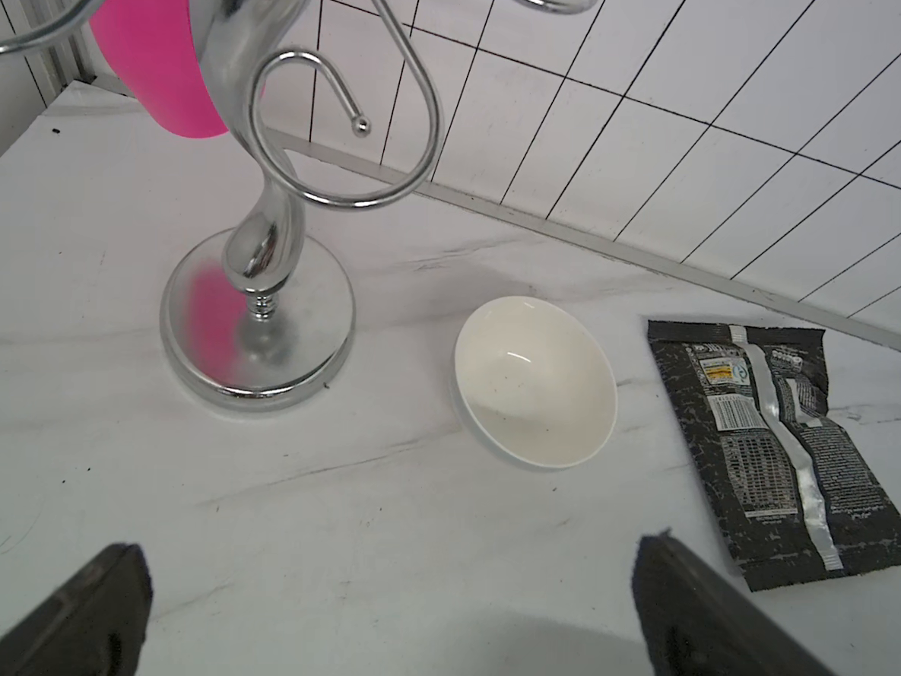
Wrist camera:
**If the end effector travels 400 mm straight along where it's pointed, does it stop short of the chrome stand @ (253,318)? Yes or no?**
No

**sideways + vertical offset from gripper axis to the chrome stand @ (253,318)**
Left: 94 mm / down: 117 mm

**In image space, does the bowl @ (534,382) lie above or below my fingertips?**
Above

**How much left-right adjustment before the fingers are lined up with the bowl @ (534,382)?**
Right: 122 mm

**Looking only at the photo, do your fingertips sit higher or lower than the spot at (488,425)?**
Lower

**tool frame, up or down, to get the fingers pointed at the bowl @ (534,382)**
Down

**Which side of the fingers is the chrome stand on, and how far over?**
Left: 94 mm

